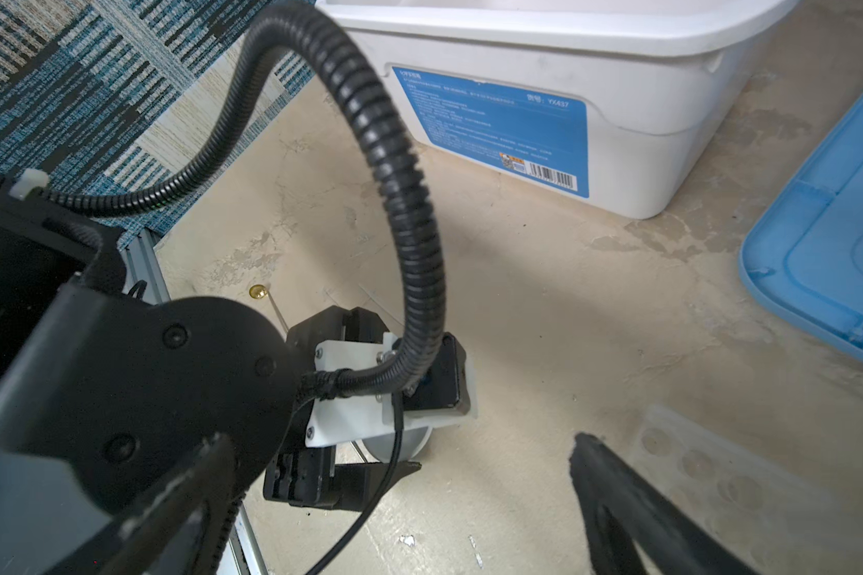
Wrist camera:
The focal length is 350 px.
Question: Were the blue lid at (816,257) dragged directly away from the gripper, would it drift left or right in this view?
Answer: right

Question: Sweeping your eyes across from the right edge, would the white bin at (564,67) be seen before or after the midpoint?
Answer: before

